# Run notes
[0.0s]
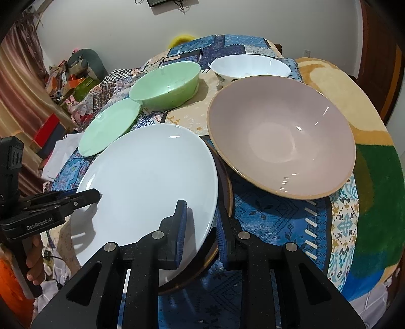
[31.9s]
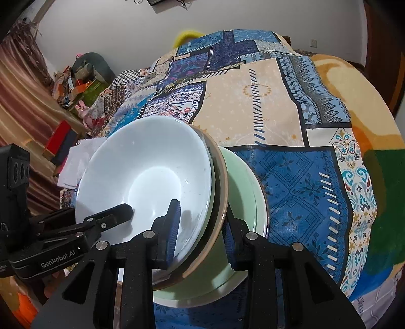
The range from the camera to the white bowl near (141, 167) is 15.8 cm.
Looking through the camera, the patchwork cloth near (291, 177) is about 14.5 cm away.
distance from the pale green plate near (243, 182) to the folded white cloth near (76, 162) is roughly 80.9 cm
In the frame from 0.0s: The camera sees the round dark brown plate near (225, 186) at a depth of 12.5 cm.
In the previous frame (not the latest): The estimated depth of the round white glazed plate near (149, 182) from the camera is 15.9 cm.
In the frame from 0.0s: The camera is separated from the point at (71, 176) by 25.2 cm.
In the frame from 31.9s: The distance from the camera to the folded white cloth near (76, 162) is 61.4 cm.
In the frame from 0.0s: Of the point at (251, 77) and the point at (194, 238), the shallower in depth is the point at (194, 238).
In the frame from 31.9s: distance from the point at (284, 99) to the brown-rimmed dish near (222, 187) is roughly 20.2 cm
